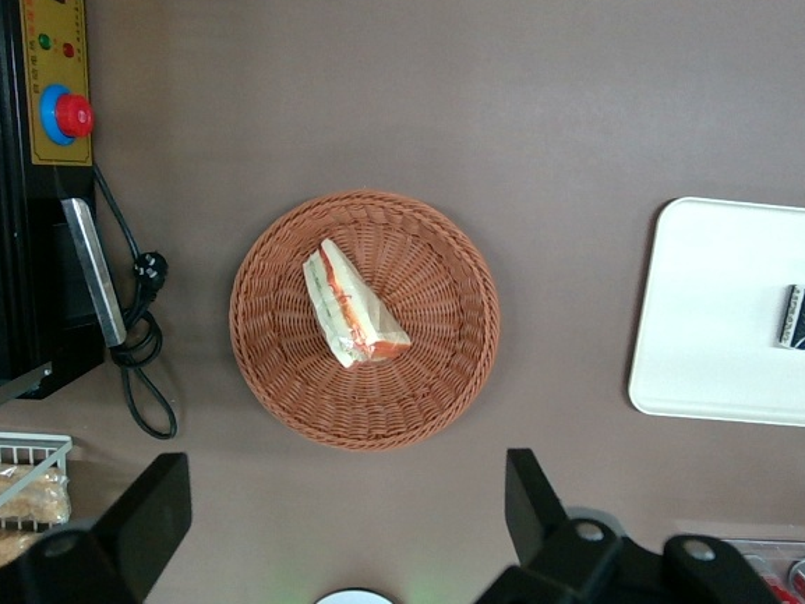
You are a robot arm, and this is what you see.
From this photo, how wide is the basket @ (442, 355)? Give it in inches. 11.5
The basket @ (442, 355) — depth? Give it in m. 0.636
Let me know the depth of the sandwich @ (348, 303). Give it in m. 0.536
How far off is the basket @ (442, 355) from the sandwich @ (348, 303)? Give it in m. 0.155
